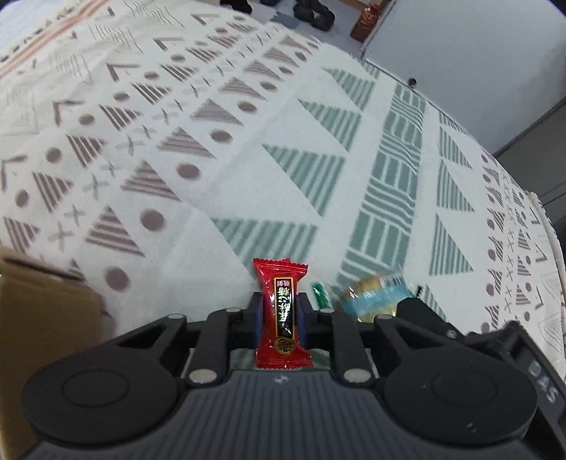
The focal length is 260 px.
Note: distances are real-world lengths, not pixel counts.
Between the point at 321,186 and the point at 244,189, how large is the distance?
2.58 inches

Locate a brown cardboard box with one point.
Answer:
[42, 318]

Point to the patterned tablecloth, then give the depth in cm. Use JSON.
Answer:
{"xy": [219, 149], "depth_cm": 20.2}

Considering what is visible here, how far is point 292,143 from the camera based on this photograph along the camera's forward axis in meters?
0.226

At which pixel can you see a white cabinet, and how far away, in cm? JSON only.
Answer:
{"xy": [460, 53], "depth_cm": 79.6}

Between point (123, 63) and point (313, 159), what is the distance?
9.92 inches

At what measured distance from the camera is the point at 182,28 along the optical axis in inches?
10.45

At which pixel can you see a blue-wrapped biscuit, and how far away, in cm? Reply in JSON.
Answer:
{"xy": [375, 295], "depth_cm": 17.0}

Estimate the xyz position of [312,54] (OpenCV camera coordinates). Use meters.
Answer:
(0.044, -0.246, 0.295)

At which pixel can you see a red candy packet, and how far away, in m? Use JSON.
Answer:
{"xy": [281, 311], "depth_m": 0.137}

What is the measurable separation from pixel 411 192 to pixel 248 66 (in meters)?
0.226

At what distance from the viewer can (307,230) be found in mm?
197

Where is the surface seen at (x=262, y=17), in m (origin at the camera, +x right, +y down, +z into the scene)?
(-0.098, -1.212, 1.089)

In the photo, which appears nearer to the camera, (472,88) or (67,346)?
(67,346)

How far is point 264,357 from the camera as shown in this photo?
13.0 centimetres

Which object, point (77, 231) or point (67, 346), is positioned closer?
point (67, 346)

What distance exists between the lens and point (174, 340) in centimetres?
7.8

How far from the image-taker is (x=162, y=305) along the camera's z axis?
14.9 cm

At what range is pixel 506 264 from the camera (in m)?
0.254

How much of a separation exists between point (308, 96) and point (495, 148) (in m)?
1.501

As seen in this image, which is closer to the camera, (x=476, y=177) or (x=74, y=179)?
(x=74, y=179)

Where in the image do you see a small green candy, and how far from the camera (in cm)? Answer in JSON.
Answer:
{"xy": [320, 294], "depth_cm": 17.1}

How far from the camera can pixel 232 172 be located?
19.7 centimetres
